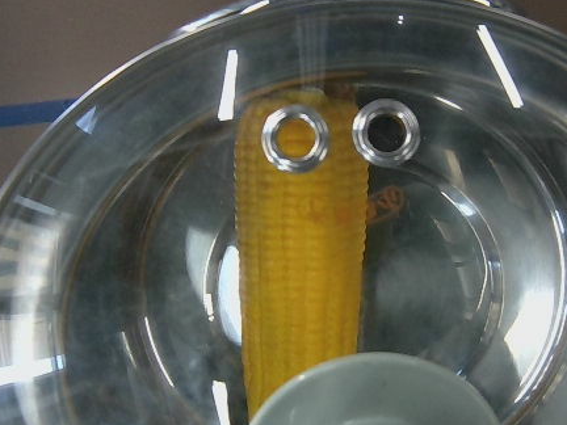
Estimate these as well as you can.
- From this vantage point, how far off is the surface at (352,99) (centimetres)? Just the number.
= 19.7
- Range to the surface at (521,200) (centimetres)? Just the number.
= 24.2
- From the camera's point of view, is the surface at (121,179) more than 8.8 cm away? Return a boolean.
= true
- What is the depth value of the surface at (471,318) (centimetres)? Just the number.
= 27.4
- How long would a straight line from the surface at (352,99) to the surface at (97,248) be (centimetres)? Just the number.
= 9.5
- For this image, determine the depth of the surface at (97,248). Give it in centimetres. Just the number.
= 19.8
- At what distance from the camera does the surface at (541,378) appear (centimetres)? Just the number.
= 25.8
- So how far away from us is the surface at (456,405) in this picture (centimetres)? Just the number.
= 14.4
